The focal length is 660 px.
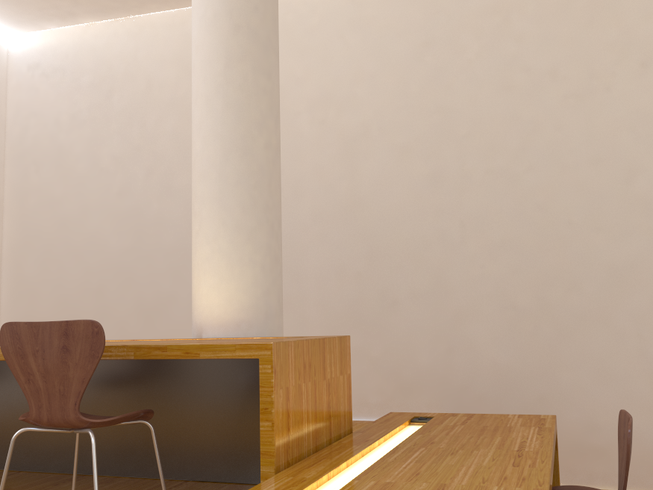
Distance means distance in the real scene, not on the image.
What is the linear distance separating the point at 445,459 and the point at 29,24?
5.26 metres

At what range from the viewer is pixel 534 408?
13.5 ft

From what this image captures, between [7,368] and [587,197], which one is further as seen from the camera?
[587,197]

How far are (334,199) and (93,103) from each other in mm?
2297

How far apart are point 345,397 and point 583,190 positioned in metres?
2.37

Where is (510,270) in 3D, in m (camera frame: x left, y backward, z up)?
(-1.19, -4.24, -0.16)

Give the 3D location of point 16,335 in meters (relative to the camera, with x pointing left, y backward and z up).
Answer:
(0.95, -2.06, -0.28)

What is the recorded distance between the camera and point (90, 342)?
6.47ft

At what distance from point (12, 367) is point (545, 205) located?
3.25m

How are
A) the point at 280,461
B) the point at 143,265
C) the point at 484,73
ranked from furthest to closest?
the point at 143,265 > the point at 484,73 > the point at 280,461

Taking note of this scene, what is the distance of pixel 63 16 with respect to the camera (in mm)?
5493

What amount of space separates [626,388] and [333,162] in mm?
2415

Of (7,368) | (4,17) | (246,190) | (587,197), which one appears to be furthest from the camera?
(4,17)

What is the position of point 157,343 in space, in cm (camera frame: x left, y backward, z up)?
(57, -225, -33)

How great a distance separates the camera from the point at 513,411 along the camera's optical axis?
4.14 m

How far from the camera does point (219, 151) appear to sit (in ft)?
10.0

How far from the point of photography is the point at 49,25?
568cm

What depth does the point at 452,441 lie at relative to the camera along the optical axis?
2.34m

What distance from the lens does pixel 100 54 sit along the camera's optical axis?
18.2 ft

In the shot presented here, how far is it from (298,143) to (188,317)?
1.54 m

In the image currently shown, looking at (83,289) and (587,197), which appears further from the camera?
(83,289)

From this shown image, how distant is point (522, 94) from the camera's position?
4.33m

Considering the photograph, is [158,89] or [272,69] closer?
[272,69]
